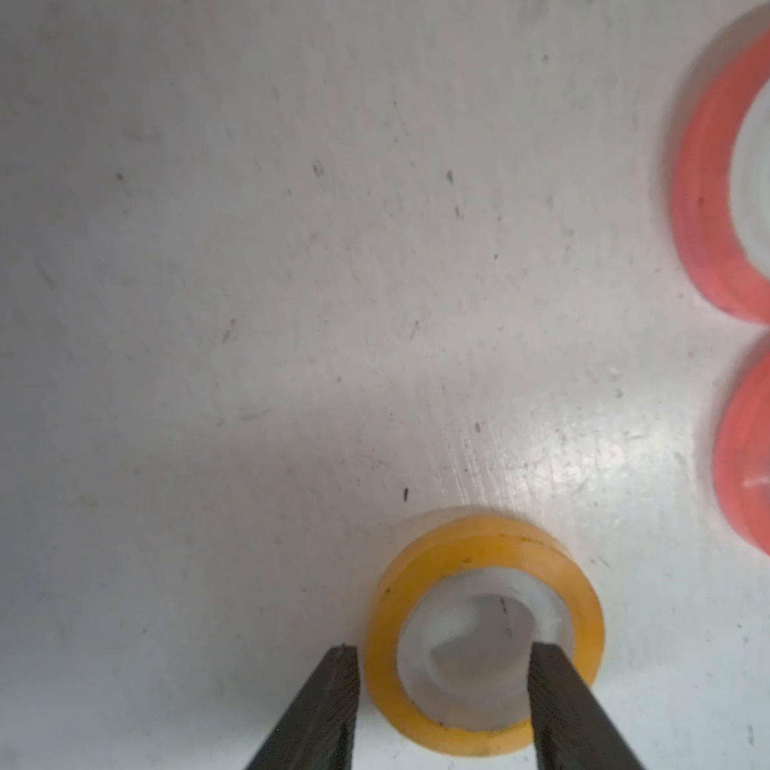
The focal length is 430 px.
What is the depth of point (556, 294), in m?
0.088
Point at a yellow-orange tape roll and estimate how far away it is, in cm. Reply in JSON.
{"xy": [482, 559], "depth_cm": 9.2}
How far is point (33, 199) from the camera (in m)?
0.078
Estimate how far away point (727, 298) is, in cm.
8.6
